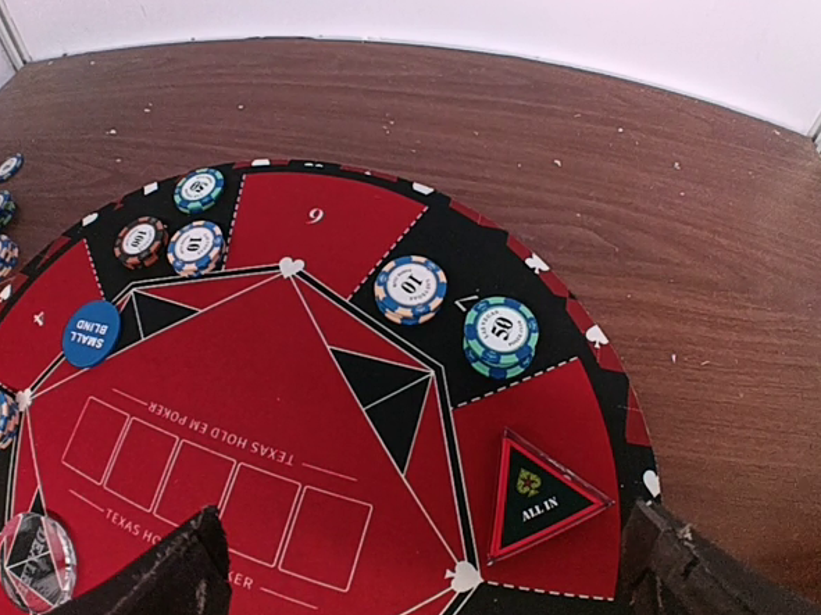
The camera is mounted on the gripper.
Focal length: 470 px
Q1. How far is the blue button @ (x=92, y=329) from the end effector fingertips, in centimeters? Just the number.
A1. 27.1

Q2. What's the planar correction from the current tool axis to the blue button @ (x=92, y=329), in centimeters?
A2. left 21.6 and down 3.8

